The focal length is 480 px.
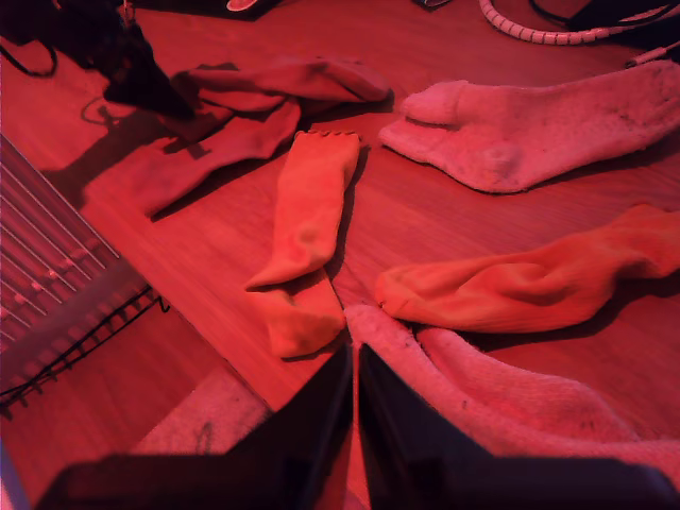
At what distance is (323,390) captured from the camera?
101 mm

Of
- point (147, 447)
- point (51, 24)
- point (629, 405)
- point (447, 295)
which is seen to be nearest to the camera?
point (629, 405)

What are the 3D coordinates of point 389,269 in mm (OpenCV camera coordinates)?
(30, 8, 342)

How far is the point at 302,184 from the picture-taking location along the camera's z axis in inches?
15.45

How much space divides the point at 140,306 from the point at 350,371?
56.67 inches

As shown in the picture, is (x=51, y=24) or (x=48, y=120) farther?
(x=48, y=120)

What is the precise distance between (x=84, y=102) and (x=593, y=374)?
0.613 m

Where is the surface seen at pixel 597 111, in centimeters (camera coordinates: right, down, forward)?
(19.0, -11.1, 36.8)

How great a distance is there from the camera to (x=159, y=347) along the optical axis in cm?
130.9

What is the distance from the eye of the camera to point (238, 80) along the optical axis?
46.2cm

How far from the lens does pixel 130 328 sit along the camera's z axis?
4.504 feet

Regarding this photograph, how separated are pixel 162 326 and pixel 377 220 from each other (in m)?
1.145

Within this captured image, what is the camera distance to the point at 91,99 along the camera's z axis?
1.938 ft

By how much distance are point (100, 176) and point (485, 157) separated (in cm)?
37.3

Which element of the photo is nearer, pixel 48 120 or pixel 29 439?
pixel 48 120

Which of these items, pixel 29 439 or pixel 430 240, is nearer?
pixel 430 240

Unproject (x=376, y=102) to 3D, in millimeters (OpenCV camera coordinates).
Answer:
(29, -151, 468)

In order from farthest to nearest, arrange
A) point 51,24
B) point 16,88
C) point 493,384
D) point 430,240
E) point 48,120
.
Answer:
point 16,88 > point 48,120 > point 51,24 > point 430,240 > point 493,384

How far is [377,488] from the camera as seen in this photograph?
0.097m

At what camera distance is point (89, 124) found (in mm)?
553

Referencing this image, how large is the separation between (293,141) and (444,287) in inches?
9.15

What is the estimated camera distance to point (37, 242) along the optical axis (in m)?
1.132

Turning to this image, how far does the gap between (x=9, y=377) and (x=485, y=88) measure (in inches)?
54.92
